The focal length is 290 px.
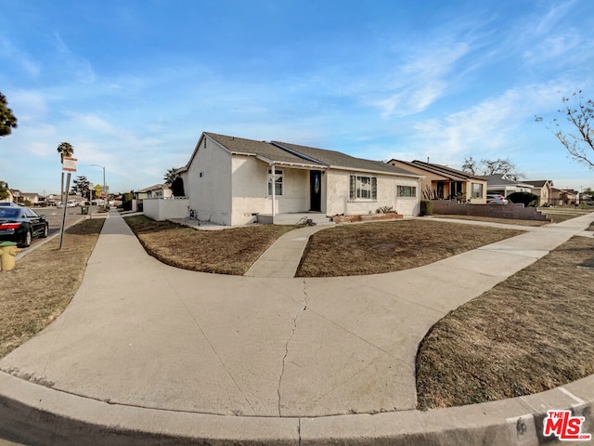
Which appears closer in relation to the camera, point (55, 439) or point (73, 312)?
point (55, 439)

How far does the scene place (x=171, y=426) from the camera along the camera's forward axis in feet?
7.05

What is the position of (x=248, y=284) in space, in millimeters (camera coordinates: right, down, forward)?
(-954, 1209, 5637)

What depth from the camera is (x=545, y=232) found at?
12.8 meters

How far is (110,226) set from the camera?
18.0 metres

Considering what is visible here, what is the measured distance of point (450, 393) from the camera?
243cm

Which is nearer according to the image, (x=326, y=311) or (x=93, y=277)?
(x=326, y=311)

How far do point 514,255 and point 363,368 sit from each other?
290 inches

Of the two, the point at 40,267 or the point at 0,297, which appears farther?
the point at 40,267

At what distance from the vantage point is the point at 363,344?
10.9 feet

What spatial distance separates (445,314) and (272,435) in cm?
307

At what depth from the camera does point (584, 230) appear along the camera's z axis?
13.6 m

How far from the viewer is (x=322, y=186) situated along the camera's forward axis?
16375mm

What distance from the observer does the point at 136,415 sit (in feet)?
7.34

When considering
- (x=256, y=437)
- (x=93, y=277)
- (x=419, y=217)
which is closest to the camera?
(x=256, y=437)

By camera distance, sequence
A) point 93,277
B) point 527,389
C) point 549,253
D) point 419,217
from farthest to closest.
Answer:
point 419,217
point 549,253
point 93,277
point 527,389

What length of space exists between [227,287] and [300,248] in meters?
3.62

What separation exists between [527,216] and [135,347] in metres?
25.5

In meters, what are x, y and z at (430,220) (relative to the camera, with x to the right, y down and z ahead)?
(7.85, -0.14, 16.95)

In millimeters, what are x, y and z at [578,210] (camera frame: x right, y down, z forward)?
(32909, -1464, 33625)

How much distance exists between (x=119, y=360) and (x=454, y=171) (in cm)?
3715

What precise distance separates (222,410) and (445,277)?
5.21 m

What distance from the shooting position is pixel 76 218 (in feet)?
86.7
